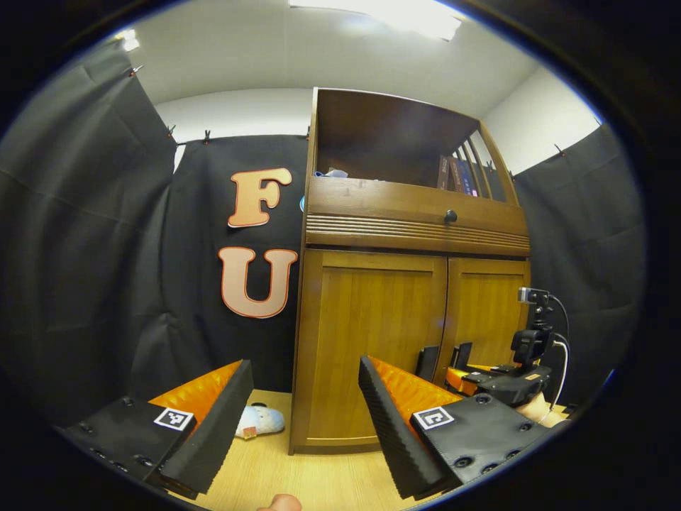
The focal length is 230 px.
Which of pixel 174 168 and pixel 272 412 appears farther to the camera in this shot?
pixel 174 168

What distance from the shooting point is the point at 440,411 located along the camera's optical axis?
0.219 ft

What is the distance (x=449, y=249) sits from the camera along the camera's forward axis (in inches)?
15.87

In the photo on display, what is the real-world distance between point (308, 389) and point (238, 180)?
95.7 centimetres

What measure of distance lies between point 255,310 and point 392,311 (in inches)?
25.02

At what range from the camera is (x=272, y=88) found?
1569 millimetres

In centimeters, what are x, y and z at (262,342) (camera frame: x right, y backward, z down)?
(-31.5, -83.8, 41.4)

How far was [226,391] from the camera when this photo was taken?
0.286ft

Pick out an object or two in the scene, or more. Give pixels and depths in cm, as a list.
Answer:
- shoe cabinet (412,333): 38.8 cm

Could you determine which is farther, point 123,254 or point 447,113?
point 447,113

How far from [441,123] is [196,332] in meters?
1.386

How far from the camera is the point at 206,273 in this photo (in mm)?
835

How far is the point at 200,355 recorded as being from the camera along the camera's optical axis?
0.782m

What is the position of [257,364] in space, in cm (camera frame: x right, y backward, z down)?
(-34.6, -83.5, 54.3)

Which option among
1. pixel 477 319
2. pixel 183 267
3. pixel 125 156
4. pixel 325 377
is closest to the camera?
pixel 325 377

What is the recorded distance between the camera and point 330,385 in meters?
0.354

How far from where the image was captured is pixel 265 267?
846mm

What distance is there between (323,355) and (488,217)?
0.476 metres
